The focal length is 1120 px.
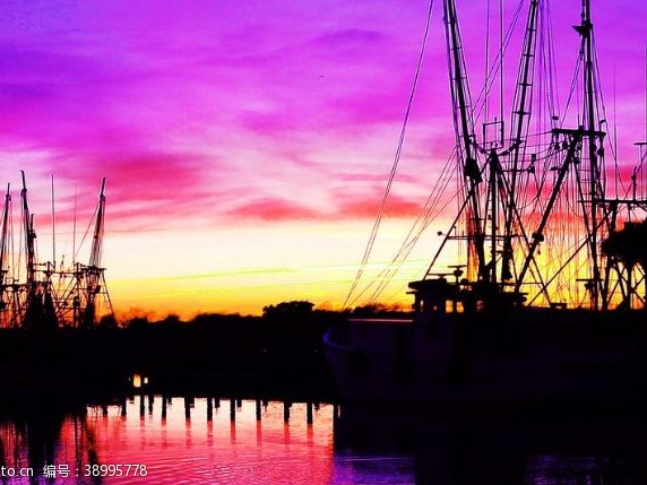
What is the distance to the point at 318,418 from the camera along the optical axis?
203 ft

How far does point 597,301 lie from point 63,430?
108 ft

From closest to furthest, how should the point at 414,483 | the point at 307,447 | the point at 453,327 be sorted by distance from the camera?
the point at 414,483
the point at 307,447
the point at 453,327

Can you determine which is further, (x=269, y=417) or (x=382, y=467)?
(x=269, y=417)

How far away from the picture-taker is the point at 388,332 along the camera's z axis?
203 feet

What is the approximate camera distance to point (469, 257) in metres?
65.1

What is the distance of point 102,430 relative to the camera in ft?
192

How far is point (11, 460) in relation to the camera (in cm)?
4533

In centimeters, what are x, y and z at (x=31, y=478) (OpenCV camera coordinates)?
(-1048, 848, 4022)

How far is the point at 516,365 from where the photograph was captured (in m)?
56.2

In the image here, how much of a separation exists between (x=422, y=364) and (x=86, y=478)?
24612mm

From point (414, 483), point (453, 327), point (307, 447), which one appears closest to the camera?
point (414, 483)

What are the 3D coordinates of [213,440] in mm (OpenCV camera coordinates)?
(-5186, 9308, 52770)

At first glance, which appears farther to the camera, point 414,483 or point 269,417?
point 269,417

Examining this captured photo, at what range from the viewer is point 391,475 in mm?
39987

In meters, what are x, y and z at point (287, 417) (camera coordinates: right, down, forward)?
(-1.96, 9.65, 61.78)

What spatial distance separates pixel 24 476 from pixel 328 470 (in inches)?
438

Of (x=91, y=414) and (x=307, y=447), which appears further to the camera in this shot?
(x=91, y=414)

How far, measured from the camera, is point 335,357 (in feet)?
219

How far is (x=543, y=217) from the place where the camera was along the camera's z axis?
6724cm

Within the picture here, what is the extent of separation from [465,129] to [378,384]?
15579 millimetres

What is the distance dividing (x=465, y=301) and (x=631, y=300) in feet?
68.5

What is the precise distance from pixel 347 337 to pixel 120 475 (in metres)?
30.2
